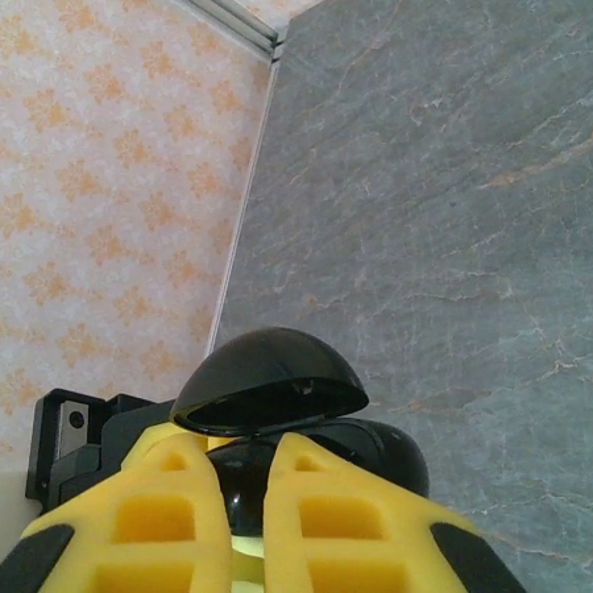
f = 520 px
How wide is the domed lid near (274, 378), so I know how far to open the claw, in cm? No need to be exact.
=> Around 2 centimeters.
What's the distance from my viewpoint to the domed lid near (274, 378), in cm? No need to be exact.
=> Around 10 centimeters.
